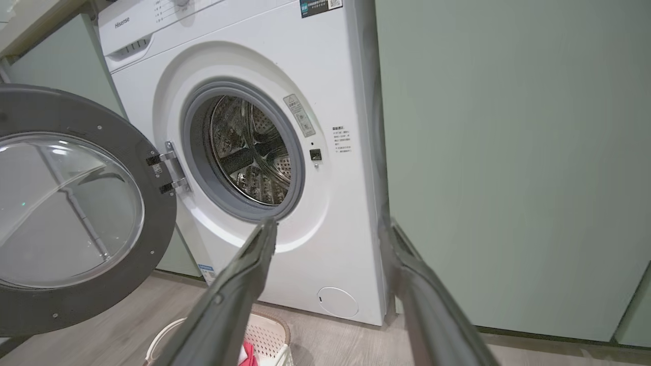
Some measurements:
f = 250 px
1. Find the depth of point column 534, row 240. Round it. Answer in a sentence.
The range from the camera to point column 534, row 240 is 16 in.
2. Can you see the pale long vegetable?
no
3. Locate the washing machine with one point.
column 336, row 213
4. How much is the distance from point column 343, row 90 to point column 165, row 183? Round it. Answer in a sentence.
A straight line from point column 343, row 90 to point column 165, row 183 would be 20 in long.
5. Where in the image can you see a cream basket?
column 264, row 335
